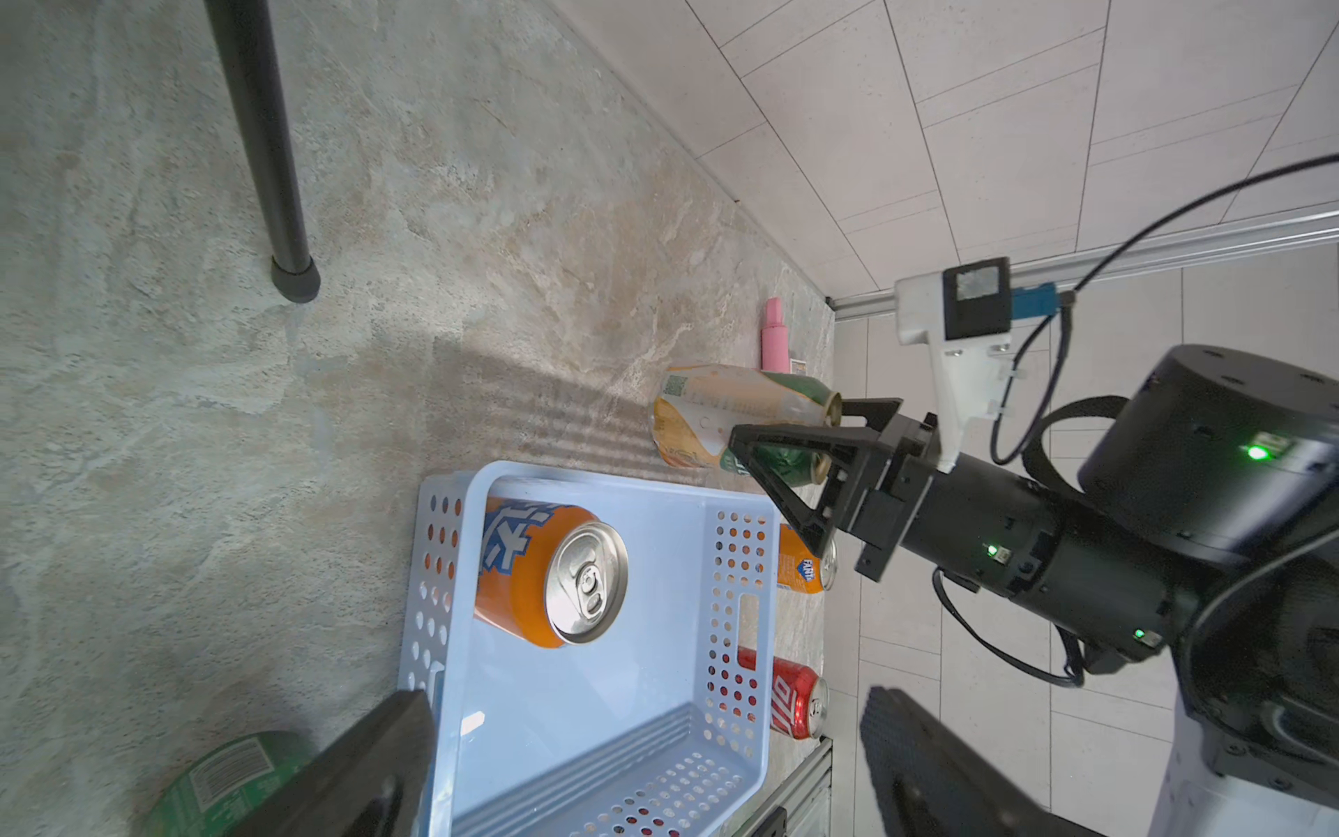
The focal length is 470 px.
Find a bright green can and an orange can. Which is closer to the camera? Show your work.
Bright green can: at (225, 786), depth ≈ 18.0 cm
Orange can: at (555, 556), depth ≈ 20.8 cm
Comparison: 18.0 < 20.8
Answer: bright green can
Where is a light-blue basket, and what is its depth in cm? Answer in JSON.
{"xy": [611, 736], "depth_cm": 39.4}
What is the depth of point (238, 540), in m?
0.210
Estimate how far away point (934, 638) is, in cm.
75.7
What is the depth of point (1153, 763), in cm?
59.3
